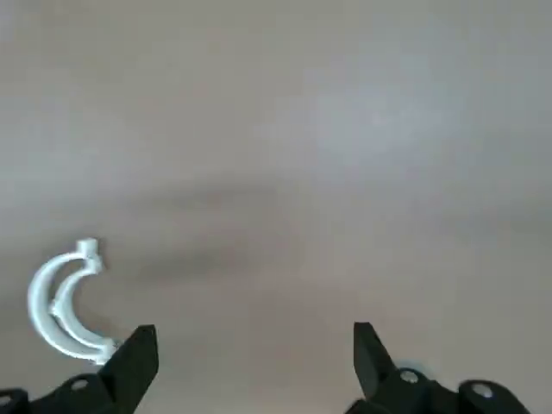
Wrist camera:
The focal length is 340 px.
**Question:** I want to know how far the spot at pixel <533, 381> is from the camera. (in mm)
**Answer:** That's 502 mm.

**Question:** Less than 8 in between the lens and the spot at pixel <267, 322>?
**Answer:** nope

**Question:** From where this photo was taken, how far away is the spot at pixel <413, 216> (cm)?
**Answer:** That's 47.3 cm.

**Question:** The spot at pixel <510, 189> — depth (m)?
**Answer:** 0.465 m from the camera.

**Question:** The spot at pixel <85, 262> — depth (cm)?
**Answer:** It's roughly 49.0 cm from the lens.

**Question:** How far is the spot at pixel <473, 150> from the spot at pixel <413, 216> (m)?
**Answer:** 0.121 m

